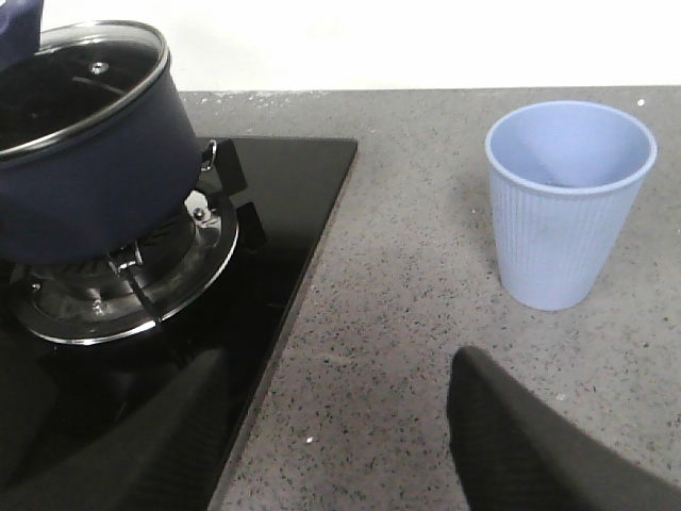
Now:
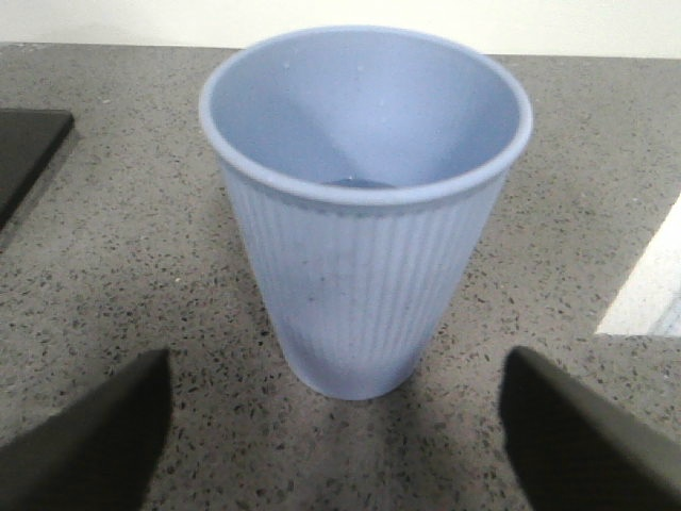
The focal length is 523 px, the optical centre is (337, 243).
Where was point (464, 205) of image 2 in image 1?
[615, 197]
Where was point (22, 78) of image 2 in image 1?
[318, 116]
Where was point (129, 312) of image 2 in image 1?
[410, 257]
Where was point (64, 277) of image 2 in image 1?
[371, 237]
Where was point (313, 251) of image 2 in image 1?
[538, 217]
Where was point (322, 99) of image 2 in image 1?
[538, 140]
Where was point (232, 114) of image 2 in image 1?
[496, 152]
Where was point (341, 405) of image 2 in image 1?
[537, 311]
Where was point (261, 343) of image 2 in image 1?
[488, 277]
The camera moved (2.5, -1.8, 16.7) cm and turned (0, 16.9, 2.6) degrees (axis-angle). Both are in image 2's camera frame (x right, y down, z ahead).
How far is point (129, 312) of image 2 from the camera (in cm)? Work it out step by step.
Same point in image 1: (410, 257)
Lens distortion: small
Corrected for the turn = (410, 257) rotated by (0, -16.9, -2.6) degrees = (255, 257)
Shift in x = 255 - 129 = 126 px
Pixels from centre = 255 - 337 = -82 px
Depth = (focal length * move right - pixels from centre * move ahead) / shift = (523 * 2.5 - (-82) * 16.7) / 126 = (1307.5 - (-1369.4)) / 126 = 2676.9 / 126 = 21.2 cm
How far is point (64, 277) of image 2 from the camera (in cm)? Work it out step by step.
Same point in image 1: (371, 237)
Lens distortion: small
Corrected for the turn = (371, 237) rotated by (0, -16.9, -2.6) degrees = (214, 239)
Shift in x = 214 - 64 = 150 px
Pixels from centre = 214 - 337 = -123 px
Depth = (focal length * move right - pixels from centre * move ahead) / shift = (523 * 2.5 - (-123) * 16.7) / 150 = (1307.5 - (-2054.1)) / 150 = 3361.6 / 150 = 22.4 cm
